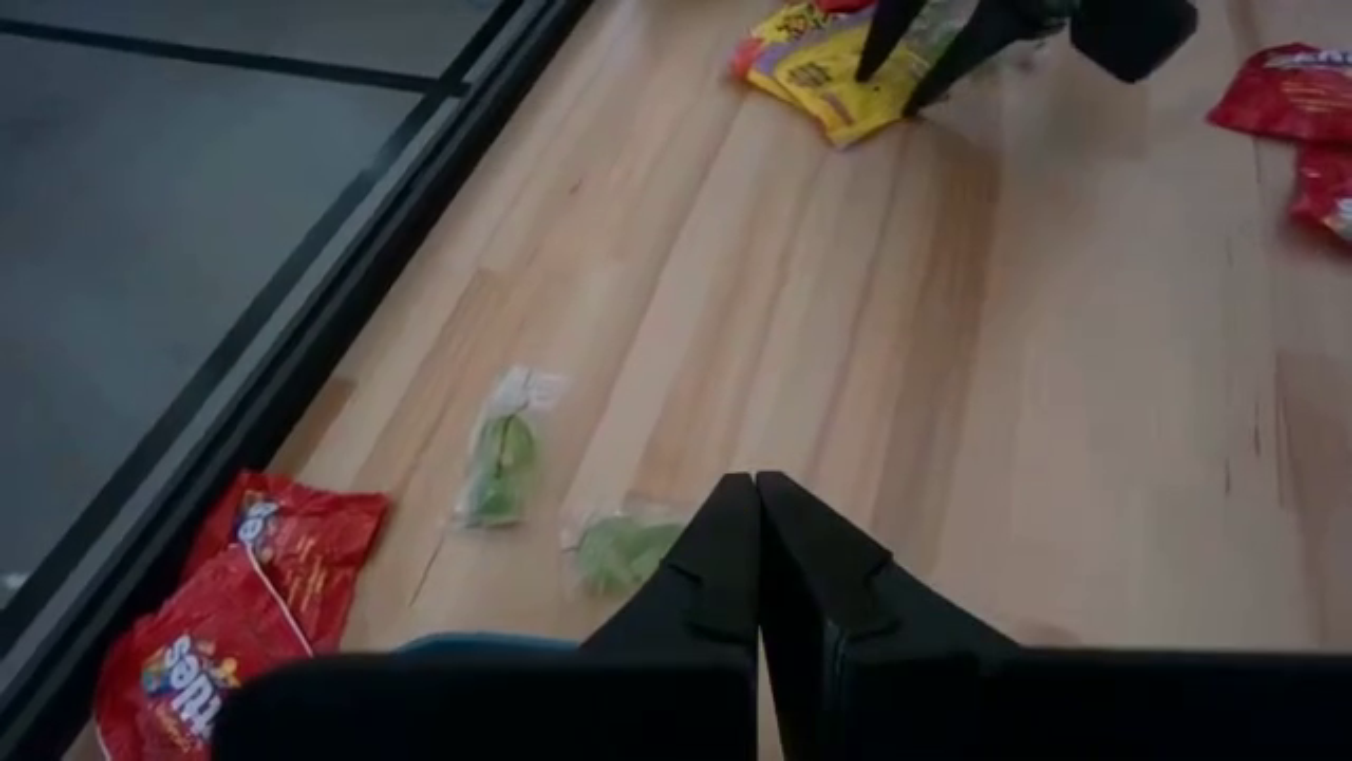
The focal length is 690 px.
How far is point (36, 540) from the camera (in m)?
1.25
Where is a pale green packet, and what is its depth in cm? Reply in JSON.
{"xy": [529, 390], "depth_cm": 28.8}
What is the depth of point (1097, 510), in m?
0.24
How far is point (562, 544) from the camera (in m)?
0.26
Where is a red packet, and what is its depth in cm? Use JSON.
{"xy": [222, 633], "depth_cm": 23.9}
